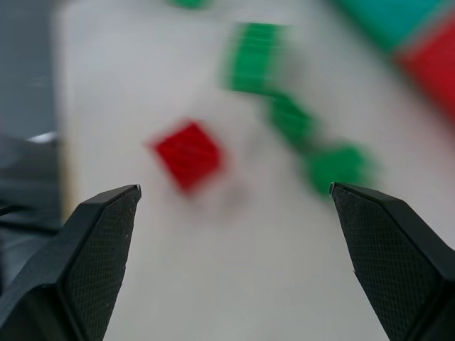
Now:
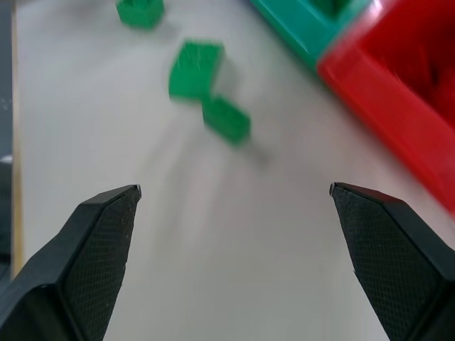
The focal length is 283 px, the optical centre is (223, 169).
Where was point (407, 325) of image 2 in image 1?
on the gripper
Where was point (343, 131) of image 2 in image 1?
[427, 128]
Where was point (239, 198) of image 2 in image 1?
[306, 205]
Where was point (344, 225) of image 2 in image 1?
on the gripper
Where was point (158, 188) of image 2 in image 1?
[214, 189]
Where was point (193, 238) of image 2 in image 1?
[255, 249]
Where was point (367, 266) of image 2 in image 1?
on the gripper
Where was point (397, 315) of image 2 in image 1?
on the gripper
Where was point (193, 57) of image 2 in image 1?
[250, 38]
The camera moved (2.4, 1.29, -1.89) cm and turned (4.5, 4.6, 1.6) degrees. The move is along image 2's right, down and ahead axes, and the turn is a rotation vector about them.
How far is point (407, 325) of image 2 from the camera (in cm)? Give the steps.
Match in image 1: it moves with the camera, so can't triangulate
Depth ≈ 6.3 cm
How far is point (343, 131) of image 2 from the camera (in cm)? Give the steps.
Match in image 1: (427, 128)
Lens distortion: small
Corrected for the turn = (427, 128) rotated by (-4.5, -4.6, -1.6) degrees = (392, 147)
Parallax in x = 392 - 343 = 49 px
Pixels from centre = 392 - 223 = 169 px
Depth = (focal length * move right - pixels from centre * move ahead) / parallax = (283 * 2.4 - 169 * (-1.89)) / 49 = (679.2 - (-319.41)) / 49 = 998.61 / 49 = 20.4 cm
